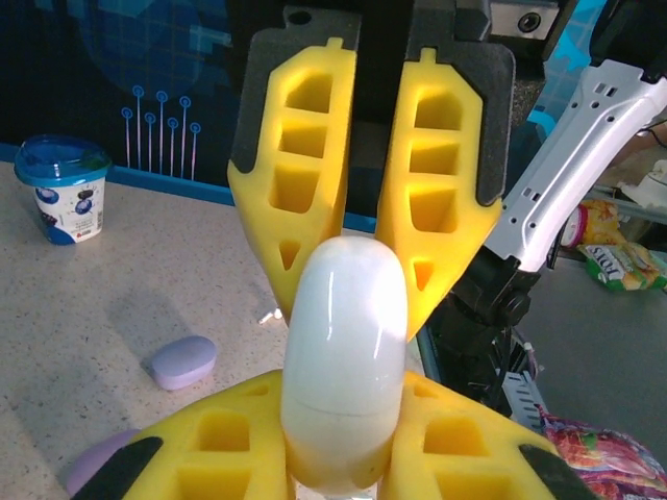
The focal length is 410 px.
Prompt: What is the true 3D distance from the lilac case at pixel (182, 361) to the table at pixel (94, 302) in metres? Return JSON.
Response: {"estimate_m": 0.145}

Prompt: Tell me how far into the scene the lilac case at pixel (182, 361) sits, measured from the camera. In metres, please. Return JSON.
Response: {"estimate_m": 0.369}

Prompt: Need the farther of the black backing at pixel (248, 115) and the white case at pixel (344, 365) from the camera. Return JSON.
Response: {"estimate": "black backing"}

Prompt: What's the range from the camera to the spot at (439, 34) in metres? Return JSON.
Response: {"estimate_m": 0.096}

Prompt: Depth order question: does the table at pixel (94, 302) come after the spot at (19, 394) going away from the camera? Return JSON.
Response: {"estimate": true}

